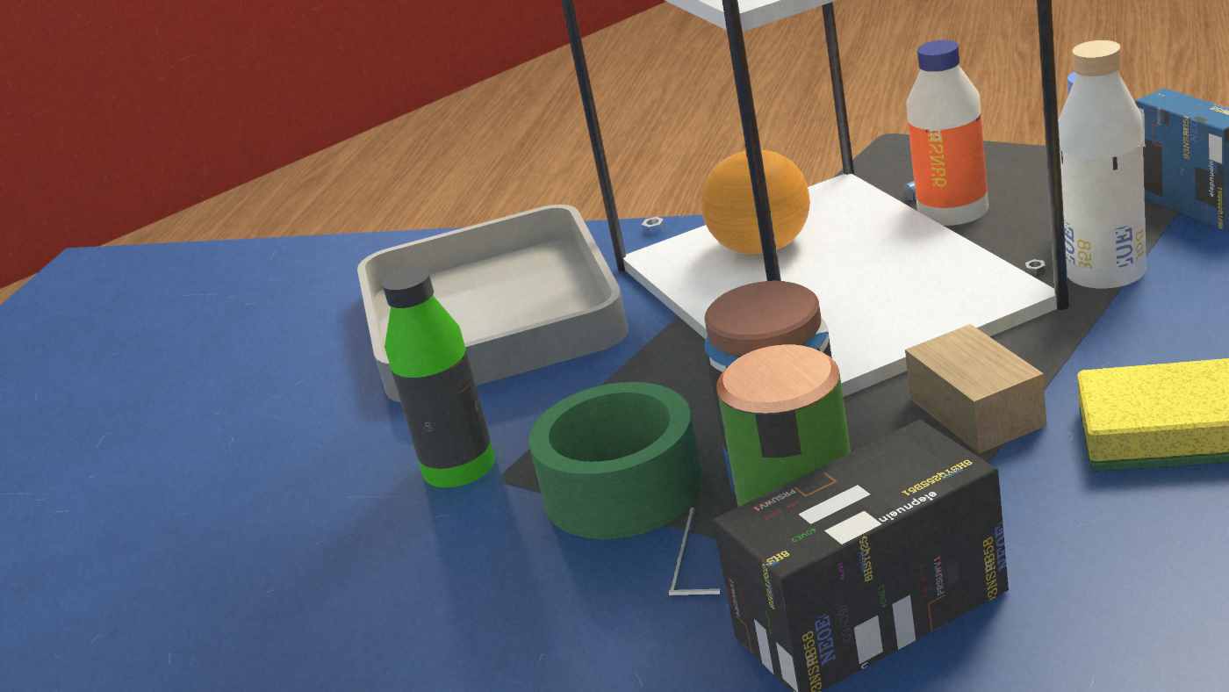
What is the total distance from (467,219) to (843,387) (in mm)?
2759

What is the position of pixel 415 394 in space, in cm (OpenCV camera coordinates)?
(-12.6, 3.1, 101.0)

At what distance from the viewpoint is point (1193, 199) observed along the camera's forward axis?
1157 millimetres

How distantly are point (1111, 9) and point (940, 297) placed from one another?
3302 mm

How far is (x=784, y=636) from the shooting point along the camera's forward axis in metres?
0.794

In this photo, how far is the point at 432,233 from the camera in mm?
1402

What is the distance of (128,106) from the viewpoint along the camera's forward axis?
397.1 centimetres

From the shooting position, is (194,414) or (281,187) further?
(281,187)

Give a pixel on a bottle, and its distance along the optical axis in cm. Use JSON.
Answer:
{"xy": [946, 138], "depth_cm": 119.2}

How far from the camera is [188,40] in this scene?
401.4cm

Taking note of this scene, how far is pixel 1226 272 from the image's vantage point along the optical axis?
109.2 centimetres

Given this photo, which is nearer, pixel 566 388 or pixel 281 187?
pixel 566 388

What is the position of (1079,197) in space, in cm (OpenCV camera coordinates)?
(31.4, -10.0, 107.8)

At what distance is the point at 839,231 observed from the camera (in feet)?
4.037

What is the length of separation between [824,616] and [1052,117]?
402mm

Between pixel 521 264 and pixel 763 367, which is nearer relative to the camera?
pixel 763 367

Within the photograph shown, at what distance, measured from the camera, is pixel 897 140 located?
1.383 metres

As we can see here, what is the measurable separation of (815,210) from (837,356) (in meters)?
0.230
